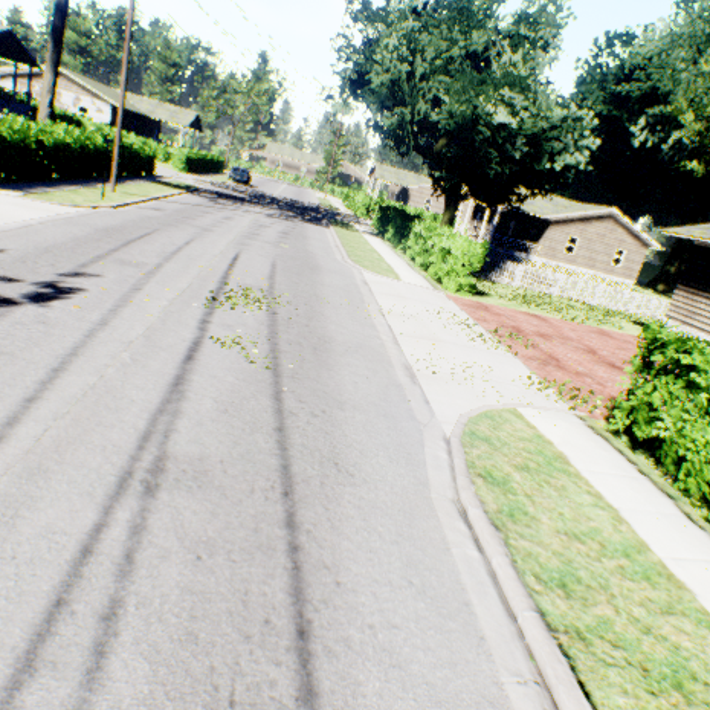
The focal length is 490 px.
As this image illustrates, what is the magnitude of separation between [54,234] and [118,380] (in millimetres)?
8524

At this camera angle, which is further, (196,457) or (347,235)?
(347,235)

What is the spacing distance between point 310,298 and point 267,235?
9931 mm

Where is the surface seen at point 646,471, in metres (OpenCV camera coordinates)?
(4.51, 1.78, 7.22)

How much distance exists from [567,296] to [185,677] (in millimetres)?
26523

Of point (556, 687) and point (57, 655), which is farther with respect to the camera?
point (556, 687)

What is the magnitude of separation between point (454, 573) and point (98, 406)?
14.1 feet

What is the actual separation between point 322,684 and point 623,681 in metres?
2.28

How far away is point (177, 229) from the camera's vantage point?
17764mm

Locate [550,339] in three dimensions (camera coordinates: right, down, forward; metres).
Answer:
(6.30, -0.51, 15.08)

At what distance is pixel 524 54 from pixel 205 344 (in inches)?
879

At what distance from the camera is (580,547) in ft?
16.8

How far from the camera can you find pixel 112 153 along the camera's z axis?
2688 centimetres

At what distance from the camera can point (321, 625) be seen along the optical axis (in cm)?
381

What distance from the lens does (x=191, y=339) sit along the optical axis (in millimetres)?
8443

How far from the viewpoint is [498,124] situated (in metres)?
18.8

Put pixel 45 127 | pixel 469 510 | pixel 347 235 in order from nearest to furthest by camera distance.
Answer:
1. pixel 469 510
2. pixel 45 127
3. pixel 347 235

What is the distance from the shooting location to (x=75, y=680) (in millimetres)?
3165

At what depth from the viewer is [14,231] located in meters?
12.4

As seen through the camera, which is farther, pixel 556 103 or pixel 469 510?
pixel 556 103

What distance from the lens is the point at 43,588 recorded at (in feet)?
12.1

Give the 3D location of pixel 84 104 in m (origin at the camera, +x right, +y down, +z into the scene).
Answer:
(-28.13, -26.51, 53.06)

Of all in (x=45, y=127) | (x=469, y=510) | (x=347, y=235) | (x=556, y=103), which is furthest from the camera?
(x=347, y=235)
